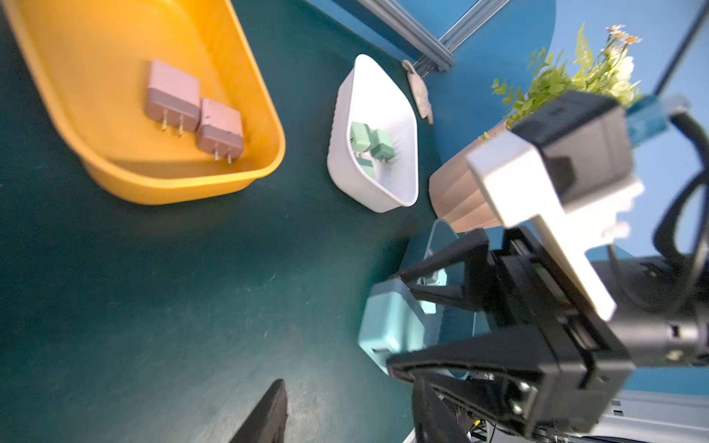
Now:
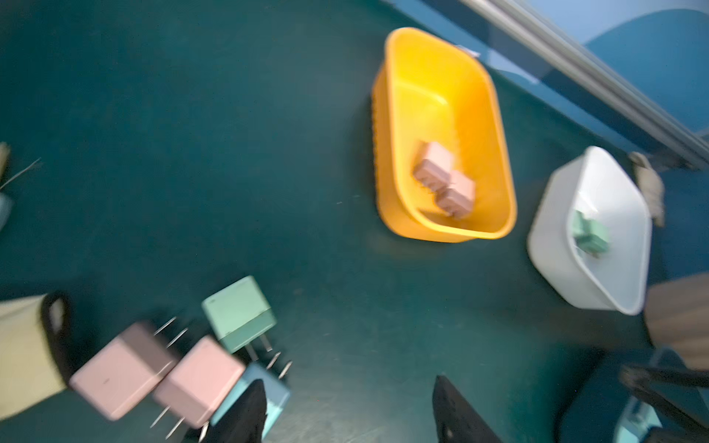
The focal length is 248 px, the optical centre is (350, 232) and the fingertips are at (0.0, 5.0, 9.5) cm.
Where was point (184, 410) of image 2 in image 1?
out of view
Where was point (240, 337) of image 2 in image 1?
out of view
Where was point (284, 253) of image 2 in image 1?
out of view
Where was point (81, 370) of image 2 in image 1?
out of view
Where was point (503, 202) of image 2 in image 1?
[272, 128]
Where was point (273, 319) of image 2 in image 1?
out of view
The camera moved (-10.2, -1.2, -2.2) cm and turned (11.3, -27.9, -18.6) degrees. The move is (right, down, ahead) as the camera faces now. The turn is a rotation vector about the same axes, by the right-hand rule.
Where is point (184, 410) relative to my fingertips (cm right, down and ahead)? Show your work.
Same point in image 1: out of view, so can't triangulate
Depth by eye ≈ 17.2 cm
Right of the camera ≈ -11.6 cm
Down from the camera ≈ 11.5 cm
Offset = (right, down, depth) - fingertips = (-11.6, 11.5, 17.2) - (0.0, 5.0, 9.5) = (-11.6, 6.5, 7.7) cm
Between the fingers? no
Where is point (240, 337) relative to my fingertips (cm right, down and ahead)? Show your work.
Same point in image 1: out of view, so can't triangulate
Depth by eye ≈ 19.5 cm
Right of the camera ≈ -8.6 cm
Down from the camera ≈ 7.7 cm
Offset = (right, down, depth) - fingertips = (-8.6, 7.7, 19.5) - (0.0, 5.0, 9.5) = (-8.6, 2.7, 10.0) cm
Between the fingers? no
